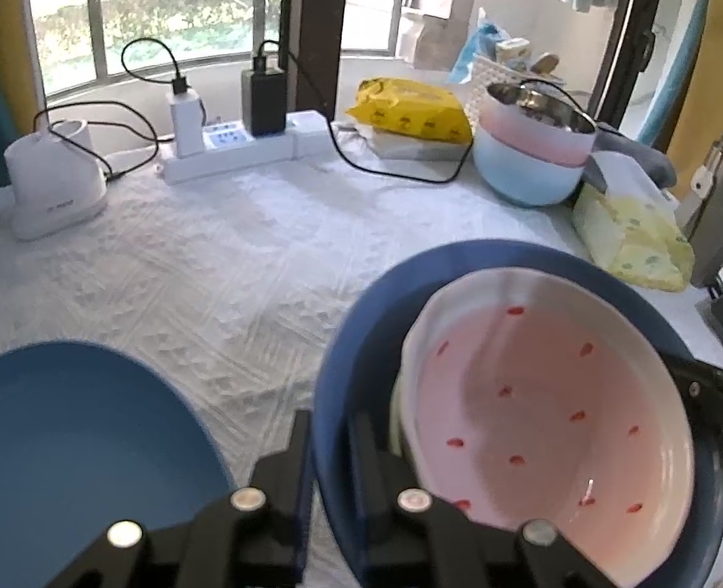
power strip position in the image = 236,148
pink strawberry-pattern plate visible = YES
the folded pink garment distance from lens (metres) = no folded pink garment visible
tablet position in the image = tablet not visible
